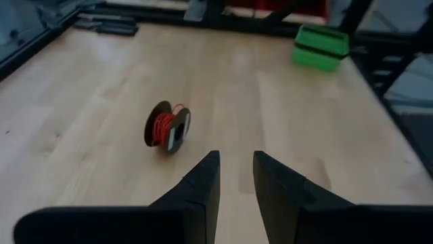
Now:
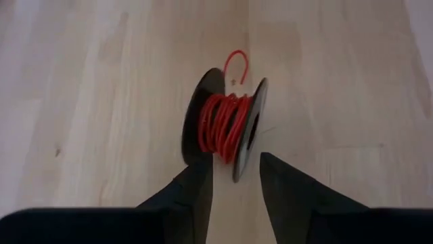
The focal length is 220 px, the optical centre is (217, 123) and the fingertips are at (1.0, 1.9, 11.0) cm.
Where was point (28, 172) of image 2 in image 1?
[29, 143]
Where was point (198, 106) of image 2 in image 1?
[154, 116]
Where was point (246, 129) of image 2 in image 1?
[173, 128]
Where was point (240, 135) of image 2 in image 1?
[170, 131]
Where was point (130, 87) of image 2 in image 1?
[118, 113]
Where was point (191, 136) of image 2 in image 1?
[148, 130]
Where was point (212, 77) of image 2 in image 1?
[163, 105]
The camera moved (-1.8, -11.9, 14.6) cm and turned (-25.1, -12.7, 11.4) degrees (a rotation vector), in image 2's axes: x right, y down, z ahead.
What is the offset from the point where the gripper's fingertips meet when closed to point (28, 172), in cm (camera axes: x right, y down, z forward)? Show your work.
Same point in image 1: (29, 143)
Lens distortion: small
Corrected for the turn = (29, 143) rotated by (25.1, 12.7, -11.4) degrees = (95, 77)
Shift in y = 77 - 172 = -95 px
Pixels from centre = 77 - 123 = -46 px
Depth = (focal length * move down - pixels from centre * move ahead) / shift = (220 * (-11.9) - (-46) * 14.6) / (-95) = (-2618 - (-671.6)) / (-95) = -1946.4 / (-95) = 20.5 cm
Right of the camera ~ -18.0 cm
Down from the camera ~ 4.6 cm
From the fingertips = (right, down, depth) - fingertips = (-18.0, 4.6, 20.5) - (1.0, 1.9, 11.0) = (-19.0, 2.7, 9.5) cm
If I closed now, would that point be between the fingertips? no
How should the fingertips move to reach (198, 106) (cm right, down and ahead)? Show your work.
Same point in image 1: (154, 116)
Lens distortion: small
Corrected for the turn = (154, 116) rotated by (25.1, 12.7, -11.4) degrees = (191, 23)
Shift in y = 23 - 106 = -83 px
Pixels from centre = 23 - 123 = -100 px
Depth = (focal length * move down - pixels from centre * move ahead) / shift = (220 * (-11.9) - (-100) * 14.6) / (-83) = (-2618 - (-1460)) / (-83) = -1158 / (-83) = 14.0 cm
Right of the camera = (x - centre x) * depth / focal length = (198 - 217) * 14.0 / 220 = -1.2 cm
Down from the camera = (y - centre y) * depth / focal length = (106 - 123) * 14.0 / 220 = -1.1 cm
From the fingertips = (right, down, depth) - fingertips = (-1.2, -1.1, 14.0) - (1.0, 1.9, 11.0) = (-2.2, -3.0, 3.0) cm
If I closed now, would that point be between the fingertips? no
